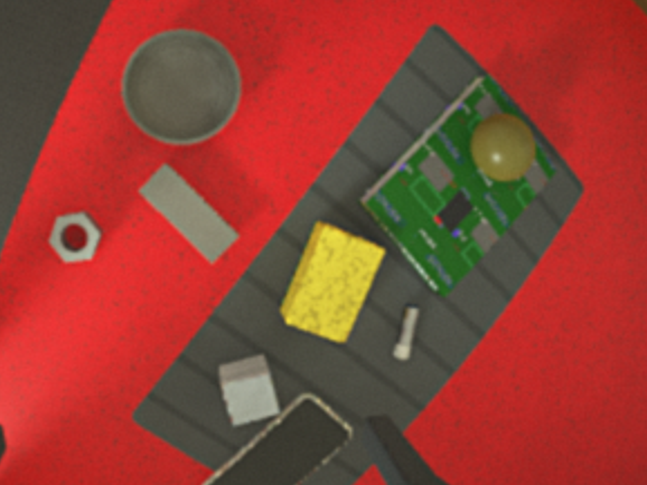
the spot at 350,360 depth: 0.480 m.
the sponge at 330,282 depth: 0.420 m.
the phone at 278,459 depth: 0.472 m.
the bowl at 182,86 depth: 0.399 m.
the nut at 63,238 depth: 0.389 m.
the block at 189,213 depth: 0.402 m.
